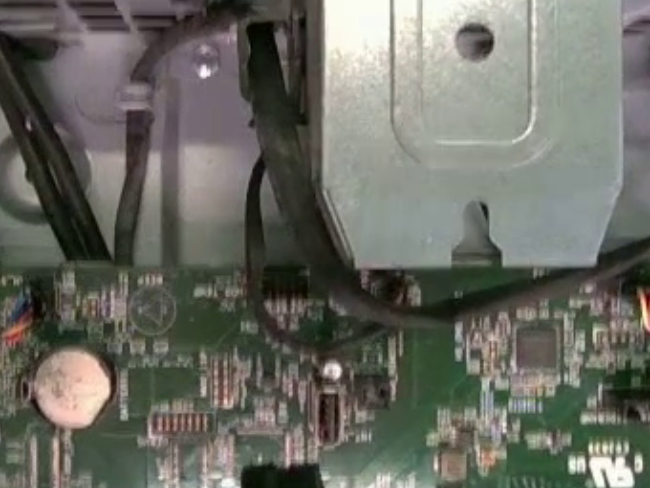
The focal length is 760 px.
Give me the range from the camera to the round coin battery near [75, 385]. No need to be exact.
The camera is 8 in from the round coin battery near [75, 385].
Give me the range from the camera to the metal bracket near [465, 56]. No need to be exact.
The camera is 5 in from the metal bracket near [465, 56].
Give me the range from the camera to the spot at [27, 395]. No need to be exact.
The camera is 8 in from the spot at [27, 395].
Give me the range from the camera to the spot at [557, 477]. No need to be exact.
The camera is 9 in from the spot at [557, 477].
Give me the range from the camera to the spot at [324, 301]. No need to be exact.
The camera is 8 in from the spot at [324, 301].
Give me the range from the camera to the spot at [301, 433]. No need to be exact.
The camera is 8 in from the spot at [301, 433].
